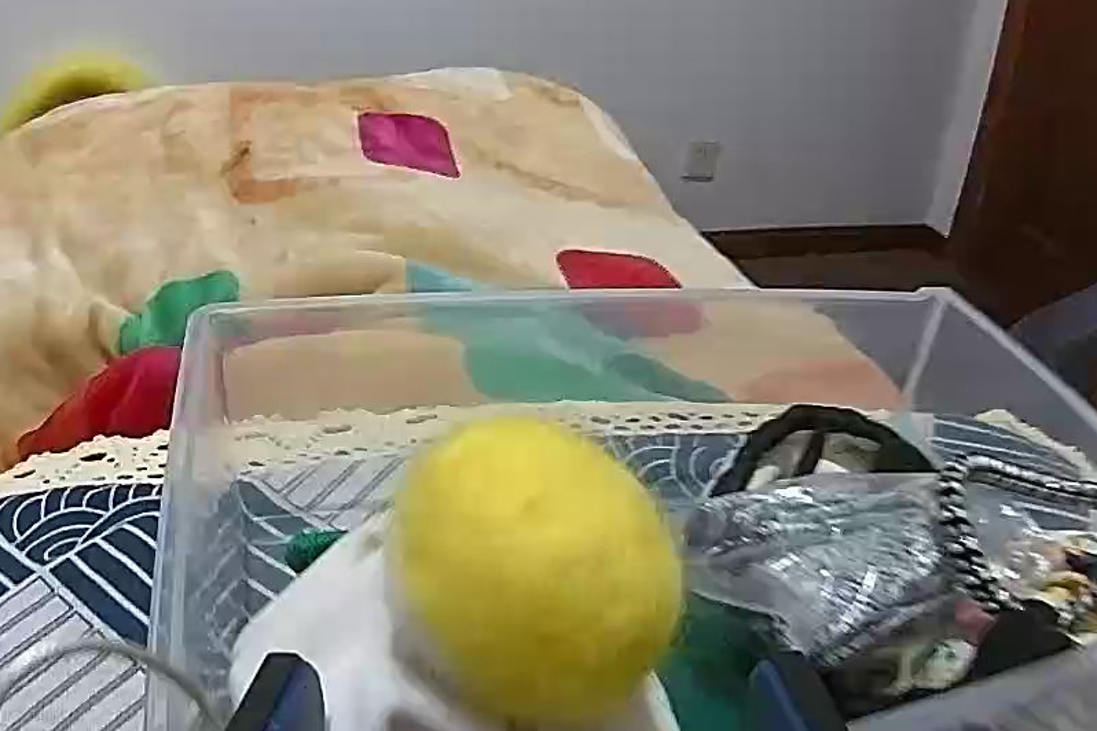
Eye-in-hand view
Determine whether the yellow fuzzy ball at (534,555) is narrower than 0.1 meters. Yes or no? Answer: Yes.
